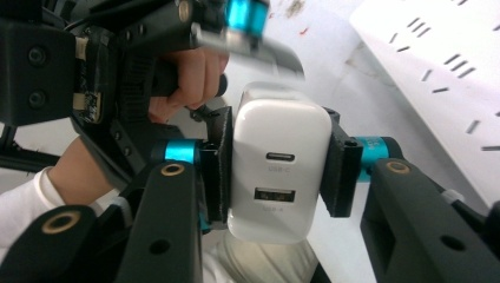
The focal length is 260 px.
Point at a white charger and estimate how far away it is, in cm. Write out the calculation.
Location: (282, 124)
Opposite edges: (233, 156), (320, 174)
Span in pixels = √((320 - 233)² + (174 - 156)²) = 89 px
Actual span ≈ 3.2 cm
Depth = focal length × actual span / span in pixels = 260 × 3.2 / 89 = 9.3 cm
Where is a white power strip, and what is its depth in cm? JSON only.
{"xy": [431, 38], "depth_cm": 16.1}
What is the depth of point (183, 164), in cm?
7.4
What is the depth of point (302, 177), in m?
0.091
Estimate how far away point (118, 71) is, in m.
0.132
